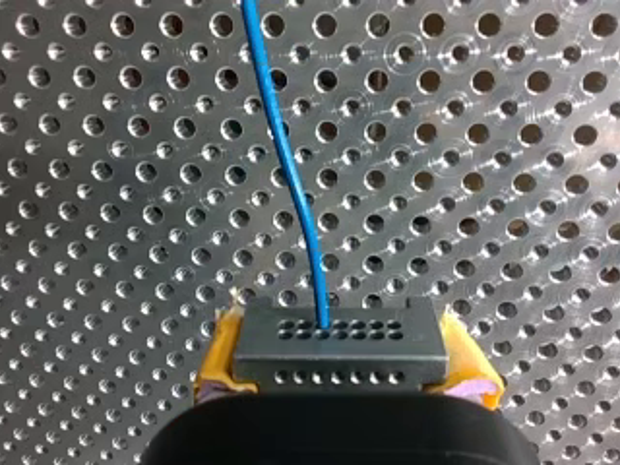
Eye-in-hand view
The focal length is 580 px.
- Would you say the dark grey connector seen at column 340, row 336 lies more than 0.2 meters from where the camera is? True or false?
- False.
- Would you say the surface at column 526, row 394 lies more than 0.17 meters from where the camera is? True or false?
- True.
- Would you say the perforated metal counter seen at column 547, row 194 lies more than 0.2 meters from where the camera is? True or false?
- True.
